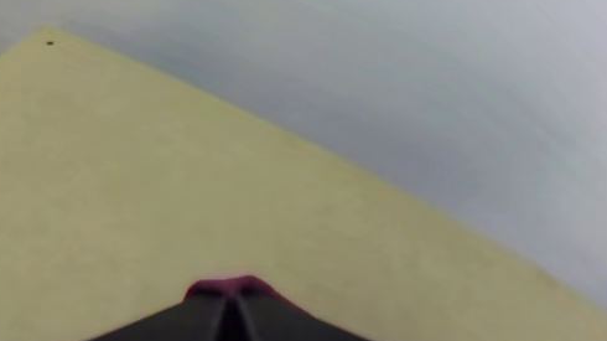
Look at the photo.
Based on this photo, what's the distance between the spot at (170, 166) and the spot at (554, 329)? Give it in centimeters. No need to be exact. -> About 41 cm apart.
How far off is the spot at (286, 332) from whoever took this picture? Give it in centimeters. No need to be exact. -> Its depth is about 7 cm.
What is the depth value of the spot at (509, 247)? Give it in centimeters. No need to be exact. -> Approximately 53 cm.
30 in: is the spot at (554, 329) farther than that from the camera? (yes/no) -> no
